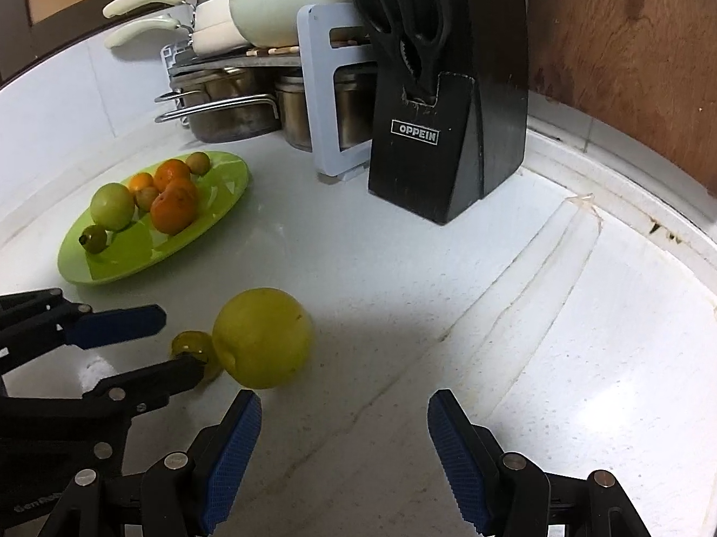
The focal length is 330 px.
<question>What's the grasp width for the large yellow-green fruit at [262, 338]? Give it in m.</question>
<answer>0.049m</answer>
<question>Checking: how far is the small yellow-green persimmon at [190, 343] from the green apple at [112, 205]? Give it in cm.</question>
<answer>20.7cm</answer>
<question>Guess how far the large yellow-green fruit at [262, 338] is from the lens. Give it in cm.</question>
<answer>14.3cm</answer>
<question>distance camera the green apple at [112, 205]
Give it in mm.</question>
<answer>254mm</answer>
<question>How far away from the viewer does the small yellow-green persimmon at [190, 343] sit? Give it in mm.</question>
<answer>161mm</answer>
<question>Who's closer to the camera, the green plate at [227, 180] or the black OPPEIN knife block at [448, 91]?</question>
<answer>The black OPPEIN knife block</answer>
